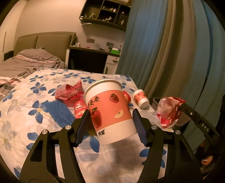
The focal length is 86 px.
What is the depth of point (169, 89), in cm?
51.9
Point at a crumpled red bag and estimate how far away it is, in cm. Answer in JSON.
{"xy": [67, 92], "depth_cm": 28.9}
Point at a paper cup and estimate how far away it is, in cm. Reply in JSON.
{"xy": [111, 111], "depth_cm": 9.6}
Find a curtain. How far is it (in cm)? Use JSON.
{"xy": [154, 49], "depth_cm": 59.1}
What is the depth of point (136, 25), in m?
0.923
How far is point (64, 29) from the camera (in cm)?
135.2
